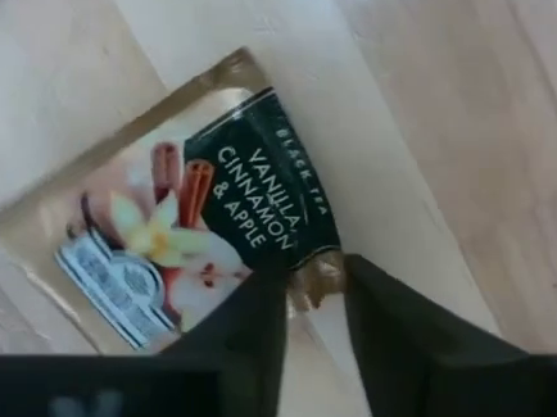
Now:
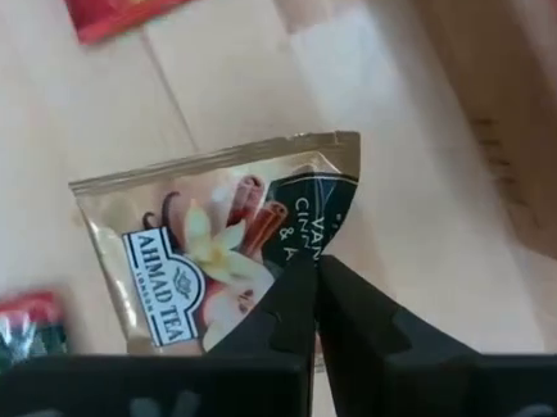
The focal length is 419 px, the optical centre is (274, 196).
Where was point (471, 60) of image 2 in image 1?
out of view
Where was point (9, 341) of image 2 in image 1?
out of view
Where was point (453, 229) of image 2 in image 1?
out of view
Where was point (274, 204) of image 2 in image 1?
moved
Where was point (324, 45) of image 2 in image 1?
out of view
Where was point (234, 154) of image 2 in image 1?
moved
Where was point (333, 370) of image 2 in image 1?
on the gripper
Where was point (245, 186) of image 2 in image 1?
moved
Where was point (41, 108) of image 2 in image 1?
out of view
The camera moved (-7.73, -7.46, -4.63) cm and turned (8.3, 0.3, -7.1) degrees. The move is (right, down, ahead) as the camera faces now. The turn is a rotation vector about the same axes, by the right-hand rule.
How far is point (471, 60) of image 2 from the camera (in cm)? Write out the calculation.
Match in image 1: out of view, so can't triangulate
Depth ≈ 12.6 cm
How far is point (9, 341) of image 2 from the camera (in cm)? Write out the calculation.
Match in image 1: out of view, so can't triangulate
Depth ≈ 14.4 cm
